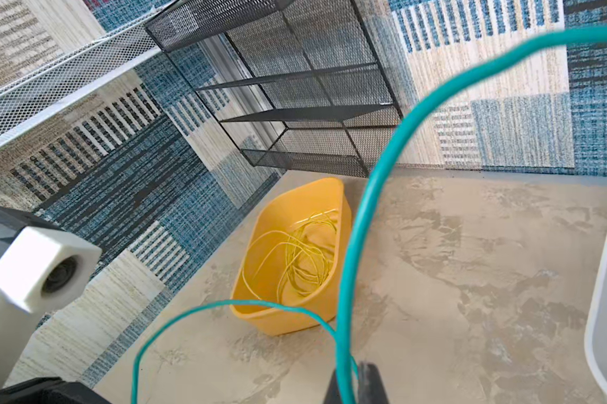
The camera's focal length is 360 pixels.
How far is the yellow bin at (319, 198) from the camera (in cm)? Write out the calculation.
True size ≈ 24.7 cm
Edge pixels: (278, 335), (305, 184)
Size in pixels = √((305 − 278)² + (335 − 184)²) = 153 px
Depth = focal length × true size ÷ size in pixels = 360 × 24.7 ÷ 153 = 58.1 cm
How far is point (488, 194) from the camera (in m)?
0.526
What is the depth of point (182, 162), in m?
0.743
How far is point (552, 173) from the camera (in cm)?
53.1
